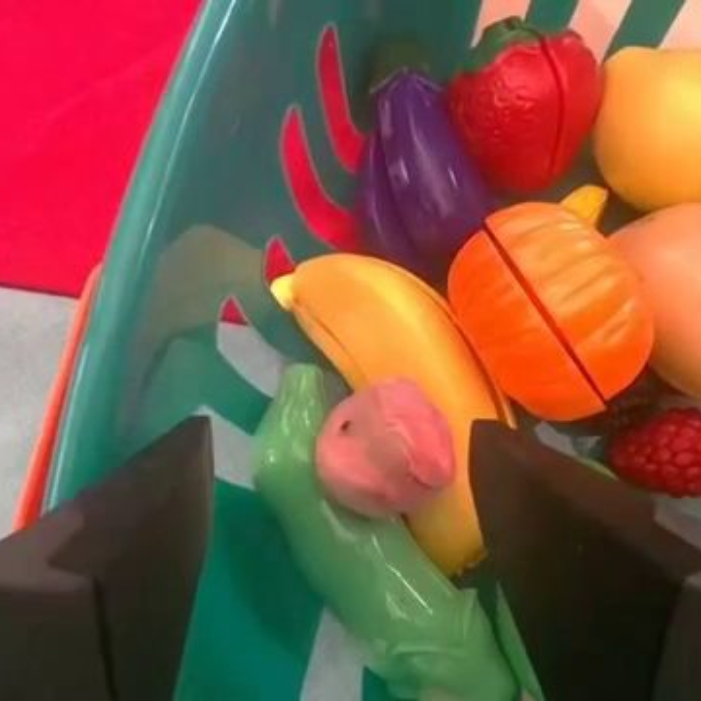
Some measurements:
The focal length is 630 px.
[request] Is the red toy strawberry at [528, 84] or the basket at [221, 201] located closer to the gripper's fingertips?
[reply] basket
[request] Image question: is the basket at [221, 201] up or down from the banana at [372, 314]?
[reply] up
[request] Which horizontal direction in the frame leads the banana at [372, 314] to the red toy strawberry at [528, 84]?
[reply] right
